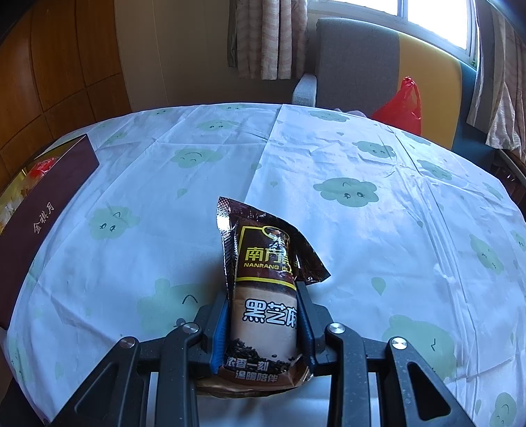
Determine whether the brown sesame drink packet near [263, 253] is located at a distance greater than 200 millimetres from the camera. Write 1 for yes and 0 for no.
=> 0
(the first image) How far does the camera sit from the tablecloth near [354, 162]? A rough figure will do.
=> ~232 millimetres
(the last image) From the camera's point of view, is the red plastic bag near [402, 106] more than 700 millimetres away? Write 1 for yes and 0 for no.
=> 0
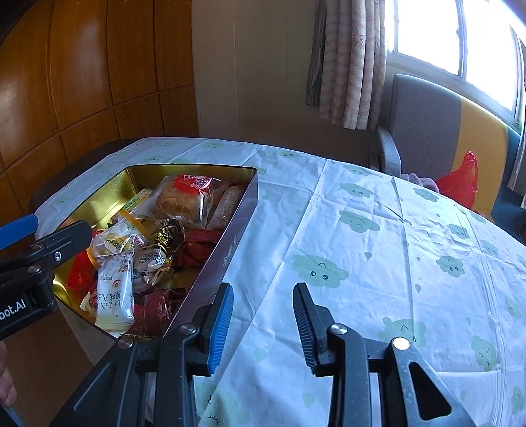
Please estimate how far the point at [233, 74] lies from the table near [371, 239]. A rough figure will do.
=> ~1559 millimetres
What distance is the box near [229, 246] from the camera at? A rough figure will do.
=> ~220 millimetres
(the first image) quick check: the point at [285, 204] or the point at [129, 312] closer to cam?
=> The point at [129, 312]
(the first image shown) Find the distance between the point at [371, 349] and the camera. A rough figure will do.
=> ~63 millimetres
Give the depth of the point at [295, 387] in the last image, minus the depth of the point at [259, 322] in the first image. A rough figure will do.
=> 48 millimetres
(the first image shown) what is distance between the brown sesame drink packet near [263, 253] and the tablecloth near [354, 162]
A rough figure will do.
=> ~183 millimetres
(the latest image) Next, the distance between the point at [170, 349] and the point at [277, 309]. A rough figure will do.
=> ~148 millimetres
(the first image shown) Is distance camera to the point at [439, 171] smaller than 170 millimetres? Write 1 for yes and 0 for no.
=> 0
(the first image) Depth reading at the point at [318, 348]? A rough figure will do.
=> ~66 millimetres
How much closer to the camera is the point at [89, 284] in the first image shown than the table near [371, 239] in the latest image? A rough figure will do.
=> 162 millimetres
